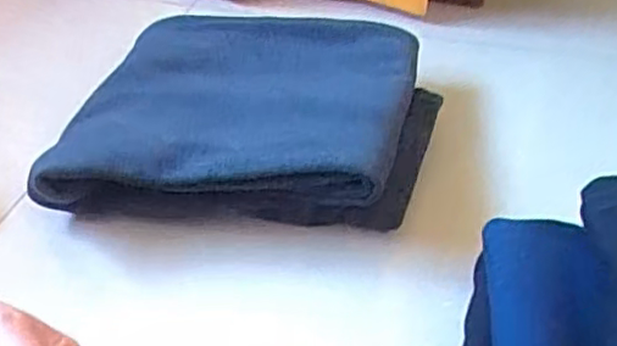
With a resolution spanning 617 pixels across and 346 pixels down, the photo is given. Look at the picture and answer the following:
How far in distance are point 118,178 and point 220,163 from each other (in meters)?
0.089

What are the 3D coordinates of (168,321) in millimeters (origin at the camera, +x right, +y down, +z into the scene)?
(-133, 141, 701)

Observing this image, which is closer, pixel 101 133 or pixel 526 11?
pixel 101 133

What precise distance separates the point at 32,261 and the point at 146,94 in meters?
0.204

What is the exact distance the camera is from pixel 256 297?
0.694 m

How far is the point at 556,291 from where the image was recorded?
1.633 ft

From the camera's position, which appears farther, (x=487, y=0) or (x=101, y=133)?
(x=487, y=0)

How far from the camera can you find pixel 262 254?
0.701 meters

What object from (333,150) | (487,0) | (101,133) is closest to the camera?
(333,150)

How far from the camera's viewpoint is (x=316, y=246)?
0.698 m

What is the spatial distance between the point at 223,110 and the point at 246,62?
10.8 cm

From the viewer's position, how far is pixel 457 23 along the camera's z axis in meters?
1.006

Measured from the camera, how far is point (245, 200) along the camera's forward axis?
2.171ft

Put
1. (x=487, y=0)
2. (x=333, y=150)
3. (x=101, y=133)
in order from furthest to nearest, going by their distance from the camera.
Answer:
(x=487, y=0)
(x=101, y=133)
(x=333, y=150)

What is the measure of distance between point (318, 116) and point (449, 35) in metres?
0.375

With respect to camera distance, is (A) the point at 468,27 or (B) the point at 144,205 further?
(A) the point at 468,27

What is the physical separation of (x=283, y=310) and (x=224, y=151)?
157 mm

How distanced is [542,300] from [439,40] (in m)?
0.580

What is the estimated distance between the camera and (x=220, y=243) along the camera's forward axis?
70.3 centimetres

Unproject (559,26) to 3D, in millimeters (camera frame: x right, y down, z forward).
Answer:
(339, -199, 1006)

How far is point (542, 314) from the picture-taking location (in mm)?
490

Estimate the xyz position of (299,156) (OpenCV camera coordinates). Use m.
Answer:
(-0.008, -0.014, 0.636)

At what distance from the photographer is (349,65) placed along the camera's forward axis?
0.824 metres
